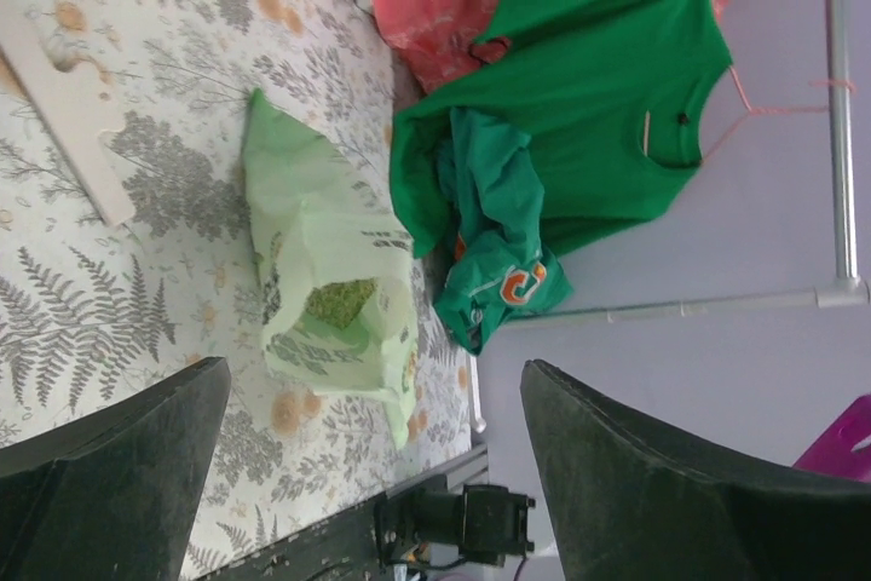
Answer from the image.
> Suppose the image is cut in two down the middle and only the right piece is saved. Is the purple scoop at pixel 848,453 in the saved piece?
yes
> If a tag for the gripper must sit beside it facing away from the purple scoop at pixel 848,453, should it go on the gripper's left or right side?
left
